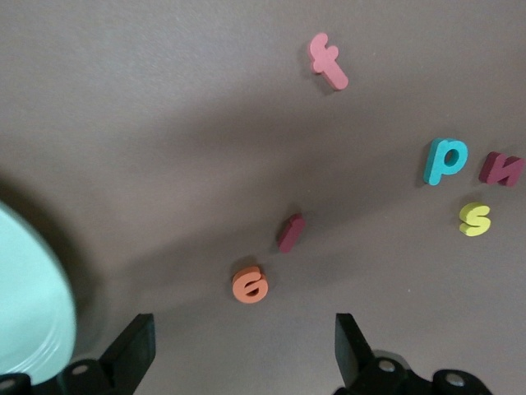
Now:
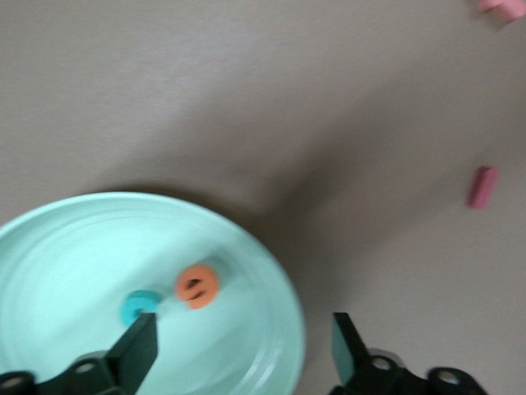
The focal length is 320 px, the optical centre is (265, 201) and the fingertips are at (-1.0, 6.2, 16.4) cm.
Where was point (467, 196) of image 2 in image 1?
[276, 239]
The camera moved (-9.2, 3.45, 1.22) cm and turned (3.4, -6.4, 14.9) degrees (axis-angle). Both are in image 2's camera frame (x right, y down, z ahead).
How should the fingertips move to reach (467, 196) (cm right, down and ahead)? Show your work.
In image 1: (276, 239)
Lens distortion: small
With the camera's turn undone = (276, 239) rotated by (-3.4, 6.4, -14.9) degrees = (324, 250)
Parallax in x = 324 - 467 = -143 px
Pixels from centre = 324 - 265 = 59 px
Depth = (focal length × move right - pixels from centre × move ahead) / parallax = (320 × (-9.2) - 59 × 1.22) / (-143) = (-2944 - 71.98) / (-143) = -3015.98 / (-143) = 21.1 cm
Right of the camera = (x - centre x) × depth / focal length = (467 - 265) × 21.1 / 320 = 13.3 cm
Down from the camera = (y - centre y) × depth / focal length = (196 - 201) × 21.1 / 320 = -0.3 cm
From the fingertips = (right, down, depth) - fingertips = (13.3, -0.3, 21.1) - (-1.0, 6.2, 16.4) = (14.3, -6.5, 4.7) cm
Between the fingers? no
